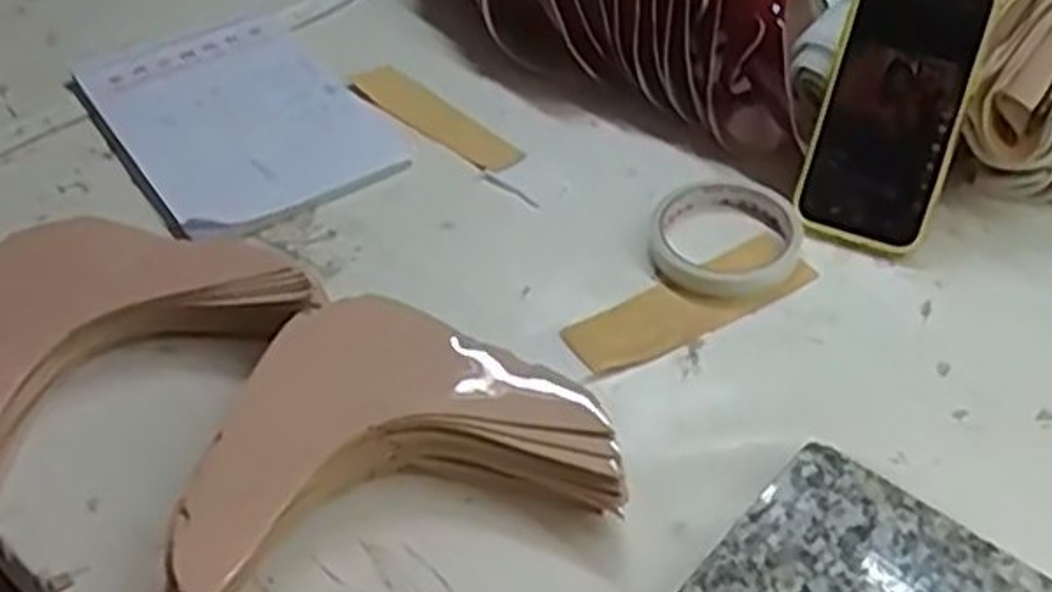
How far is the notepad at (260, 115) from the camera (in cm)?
70.6
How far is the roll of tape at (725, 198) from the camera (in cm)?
63.6
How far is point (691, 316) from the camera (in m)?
0.607
